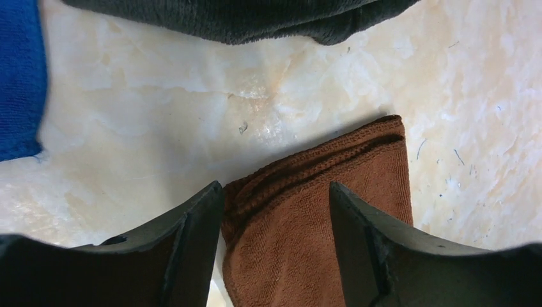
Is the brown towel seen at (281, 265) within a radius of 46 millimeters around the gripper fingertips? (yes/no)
no
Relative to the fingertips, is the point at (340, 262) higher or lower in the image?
lower
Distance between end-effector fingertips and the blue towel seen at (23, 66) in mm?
122 millimeters
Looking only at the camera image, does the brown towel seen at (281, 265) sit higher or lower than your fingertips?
lower
